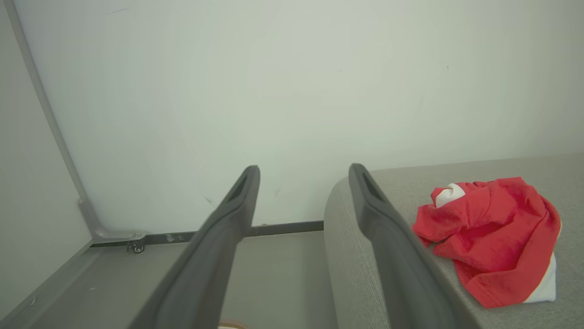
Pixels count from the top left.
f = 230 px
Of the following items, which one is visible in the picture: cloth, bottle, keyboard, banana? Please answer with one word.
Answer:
Cloth
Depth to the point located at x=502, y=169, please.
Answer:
about 53.9 cm
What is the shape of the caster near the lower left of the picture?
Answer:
The caster is round.
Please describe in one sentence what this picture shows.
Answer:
Two dark gripper fingers extend into view before a pale wall, with a crumpled piece of cloth lying on a grey upholstered surface to the right.
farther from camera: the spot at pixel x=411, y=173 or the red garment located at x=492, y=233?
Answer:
the spot at pixel x=411, y=173
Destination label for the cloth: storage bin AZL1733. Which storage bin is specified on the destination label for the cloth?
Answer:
The label specifies storage bin AZL1733.
